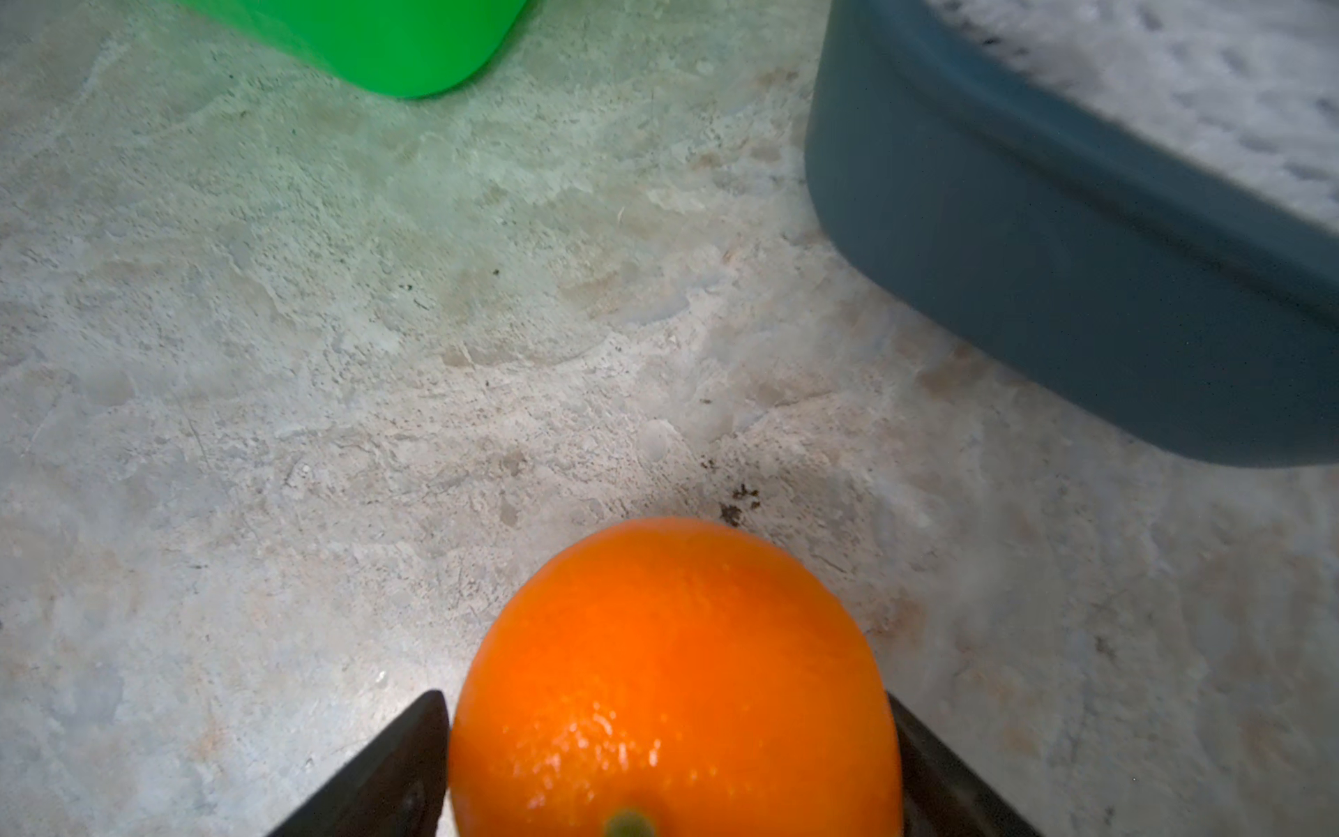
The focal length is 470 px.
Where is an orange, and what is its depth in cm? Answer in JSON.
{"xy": [676, 704], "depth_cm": 6.2}
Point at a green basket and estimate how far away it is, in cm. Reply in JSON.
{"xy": [406, 47], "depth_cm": 13.7}
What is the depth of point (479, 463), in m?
0.136
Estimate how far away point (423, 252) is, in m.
0.151
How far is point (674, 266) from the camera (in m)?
0.141
